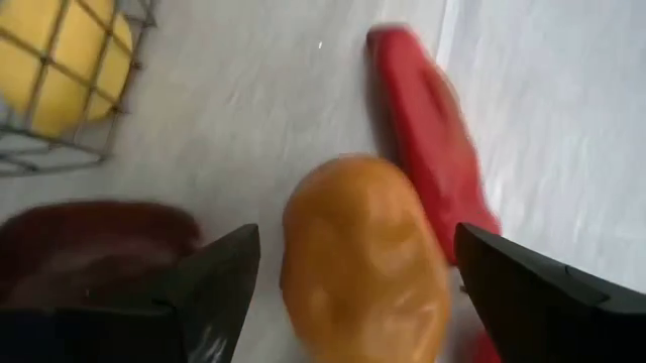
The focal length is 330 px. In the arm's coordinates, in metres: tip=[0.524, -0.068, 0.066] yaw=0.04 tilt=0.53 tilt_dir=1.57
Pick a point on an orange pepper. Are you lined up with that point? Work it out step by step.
Orange pepper: pixel (363, 262)
Going straight down, the gripper lands at: (356, 239)
Offset right in the image: about 0.003 m
Offset up in the image: about -0.008 m
Image right, in the arm's axes = (cos(yaw), sin(yaw)) = (cos(0.04), sin(0.04)) = (0.999, 0.040)
Image up, in the arm's axes = (-sin(yaw), cos(yaw)) = (-0.040, 0.999)
Move = offset right * image right + offset up * image up = 0.003 * (0.999, 0.040) + (-0.008) * (-0.040, 0.999) = (0.003, -0.008) m
Target = tip + move = (0.524, -0.068) + (0.003, -0.008) = (0.527, -0.076) m
Distance to move = sqrt(0.003^2 + (-0.008)^2) = 0.009 m
Lined up (within 0.02 m)? 0.009 < 0.02, so yes
